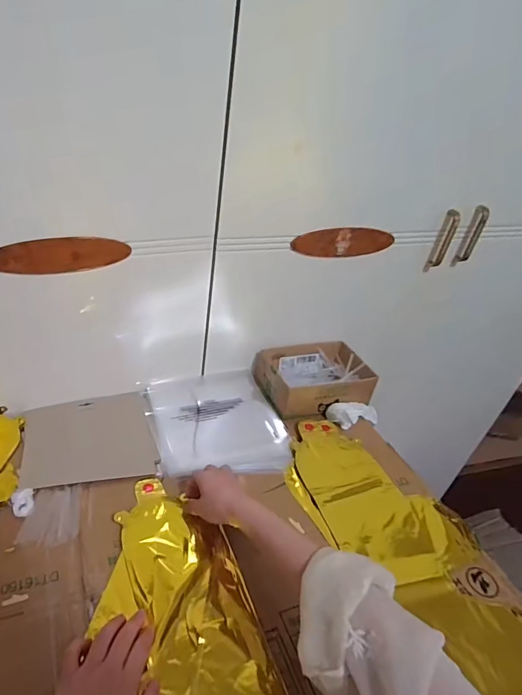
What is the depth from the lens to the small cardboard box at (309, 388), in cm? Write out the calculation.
Opposite edges: (258, 386), (375, 372)
Real size across the view ≈ 22.1 cm
Size in the image = √((375 - 258)² + (386 - 372)²) = 118 px
Focal length ≈ 420 px
Depth = focal length · real size / size in the image = 420 · 22.1 / 118 = 78.7 cm
